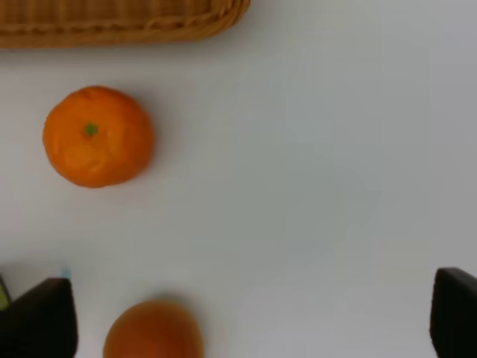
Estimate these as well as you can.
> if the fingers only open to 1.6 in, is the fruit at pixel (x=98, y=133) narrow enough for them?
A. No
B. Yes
A
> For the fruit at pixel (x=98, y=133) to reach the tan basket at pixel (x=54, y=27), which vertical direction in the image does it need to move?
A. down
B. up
B
